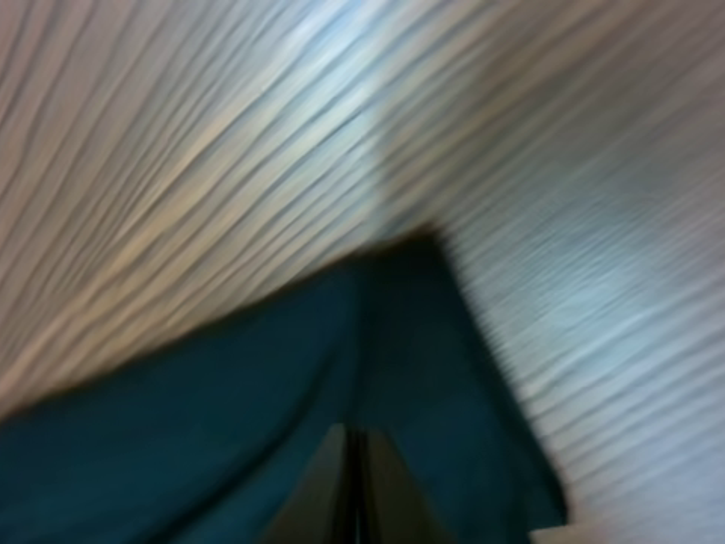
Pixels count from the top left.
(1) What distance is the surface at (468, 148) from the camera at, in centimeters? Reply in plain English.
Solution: The surface at (468, 148) has a depth from the camera of 17.1 centimeters.
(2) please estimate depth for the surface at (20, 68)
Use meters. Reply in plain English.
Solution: The surface at (20, 68) sits 0.177 meters from the camera.
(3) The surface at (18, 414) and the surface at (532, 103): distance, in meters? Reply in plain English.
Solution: Measured point to point, the surface at (18, 414) and the surface at (532, 103) are 0.293 meters apart.
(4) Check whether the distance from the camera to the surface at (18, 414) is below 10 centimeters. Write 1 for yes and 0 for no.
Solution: 0
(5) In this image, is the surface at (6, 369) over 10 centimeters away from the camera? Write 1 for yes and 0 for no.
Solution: 1
